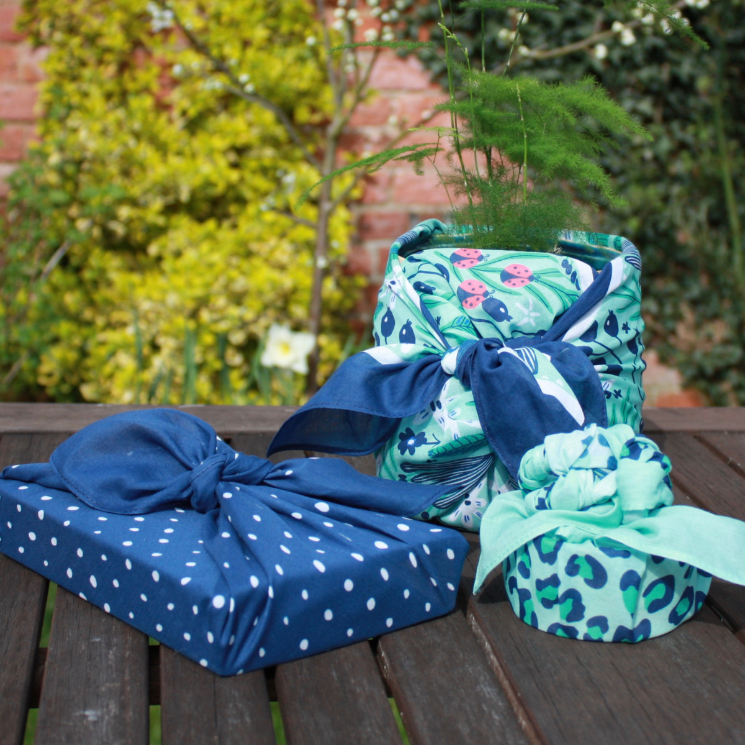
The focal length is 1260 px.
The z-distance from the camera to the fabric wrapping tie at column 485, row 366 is 30.2 inches.
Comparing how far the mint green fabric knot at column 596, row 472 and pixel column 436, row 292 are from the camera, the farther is pixel column 436, row 292.
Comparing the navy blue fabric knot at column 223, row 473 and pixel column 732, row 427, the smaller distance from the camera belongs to the navy blue fabric knot at column 223, row 473.
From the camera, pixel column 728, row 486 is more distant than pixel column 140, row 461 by 5.6 inches.
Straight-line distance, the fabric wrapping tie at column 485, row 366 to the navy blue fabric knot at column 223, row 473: 6.7 inches.
